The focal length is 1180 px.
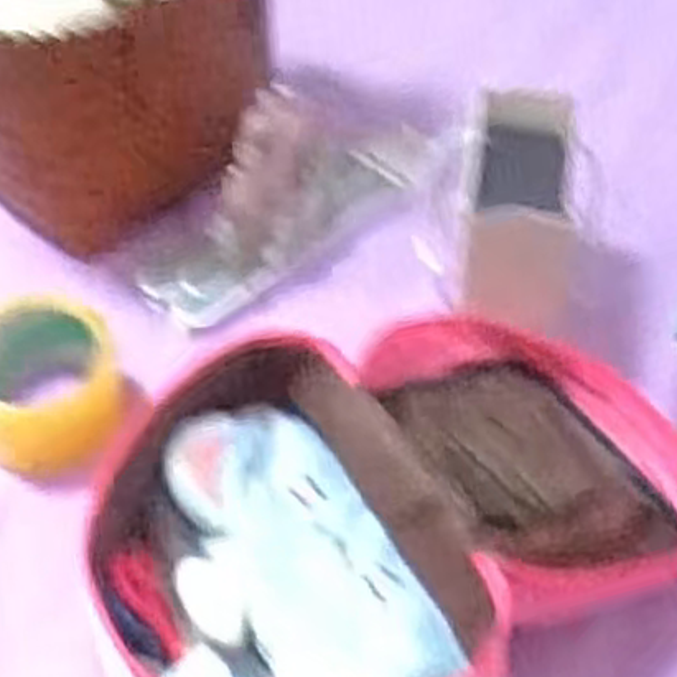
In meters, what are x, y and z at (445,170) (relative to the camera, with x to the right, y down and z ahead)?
(0.081, -0.126, 0.887)

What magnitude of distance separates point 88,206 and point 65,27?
15.4 centimetres

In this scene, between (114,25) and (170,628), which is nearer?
(170,628)

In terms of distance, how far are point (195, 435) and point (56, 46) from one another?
28.9 cm

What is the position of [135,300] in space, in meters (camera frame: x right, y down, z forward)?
(-0.145, -0.027, 0.864)

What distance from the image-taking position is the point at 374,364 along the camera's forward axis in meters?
0.774

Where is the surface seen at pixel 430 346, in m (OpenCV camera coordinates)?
(0.061, 0.006, 0.771)

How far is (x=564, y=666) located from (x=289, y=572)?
0.554 feet

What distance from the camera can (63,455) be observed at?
0.756m

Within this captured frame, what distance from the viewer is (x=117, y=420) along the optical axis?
2.461ft

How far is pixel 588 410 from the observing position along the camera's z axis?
0.784 m

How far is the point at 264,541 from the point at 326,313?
23.3 cm

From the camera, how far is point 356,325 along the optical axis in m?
0.850

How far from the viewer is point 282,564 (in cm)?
65.5

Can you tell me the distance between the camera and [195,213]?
869 mm

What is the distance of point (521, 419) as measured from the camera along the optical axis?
772mm

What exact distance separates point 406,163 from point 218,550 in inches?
15.07

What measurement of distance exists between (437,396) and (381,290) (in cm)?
12.0

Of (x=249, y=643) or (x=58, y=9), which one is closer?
(x=249, y=643)

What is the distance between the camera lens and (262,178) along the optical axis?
0.847 meters
